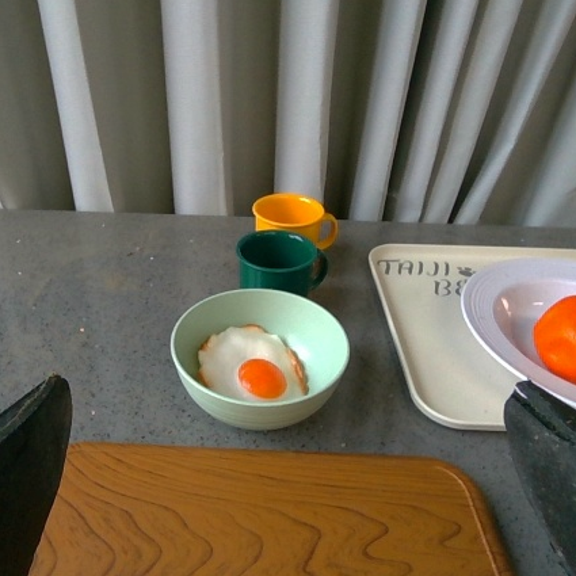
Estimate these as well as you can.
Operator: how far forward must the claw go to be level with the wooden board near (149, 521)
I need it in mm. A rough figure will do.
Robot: 125 mm
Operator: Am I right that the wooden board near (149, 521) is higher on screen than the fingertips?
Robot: No
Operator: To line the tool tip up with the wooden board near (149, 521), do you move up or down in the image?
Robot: Down
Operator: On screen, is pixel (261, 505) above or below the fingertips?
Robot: Below
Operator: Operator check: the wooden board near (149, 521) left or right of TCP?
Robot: Left
